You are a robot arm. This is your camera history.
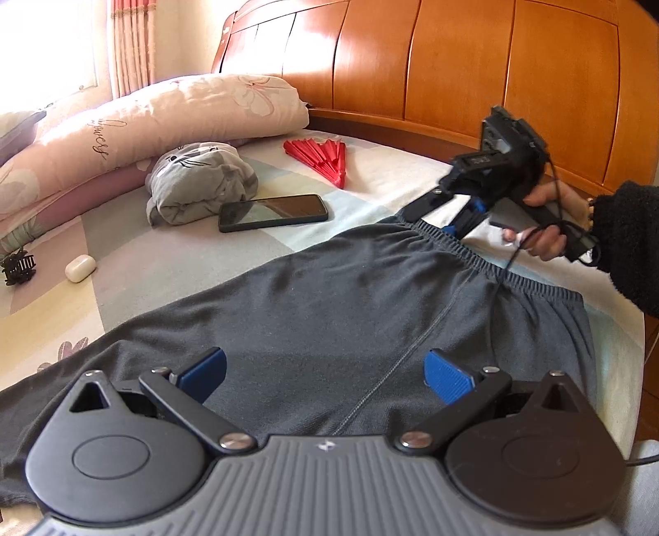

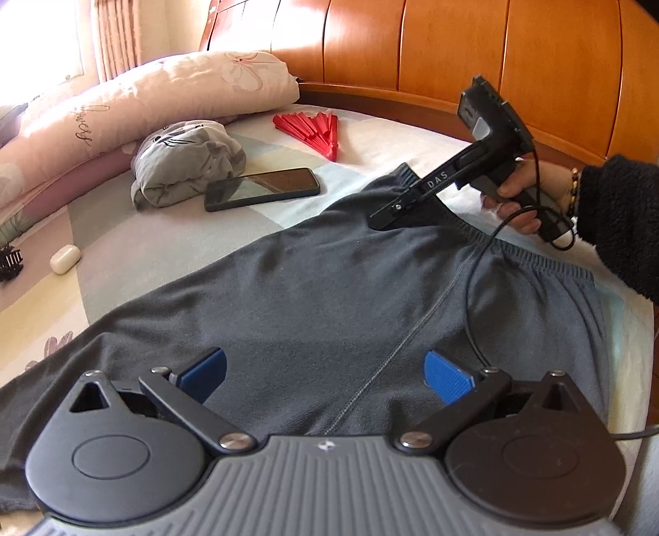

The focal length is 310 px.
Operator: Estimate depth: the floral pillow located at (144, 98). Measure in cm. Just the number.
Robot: 48.7
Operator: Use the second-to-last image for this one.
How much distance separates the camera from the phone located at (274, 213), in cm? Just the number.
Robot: 43.8
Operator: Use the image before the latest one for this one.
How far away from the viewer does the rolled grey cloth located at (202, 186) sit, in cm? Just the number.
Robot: 42.3
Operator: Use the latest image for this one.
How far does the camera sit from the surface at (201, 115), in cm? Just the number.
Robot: 59.3
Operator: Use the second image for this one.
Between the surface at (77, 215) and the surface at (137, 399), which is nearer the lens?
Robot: surface at (137, 399)
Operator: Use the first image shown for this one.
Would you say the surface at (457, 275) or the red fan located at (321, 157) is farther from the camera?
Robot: red fan located at (321, 157)
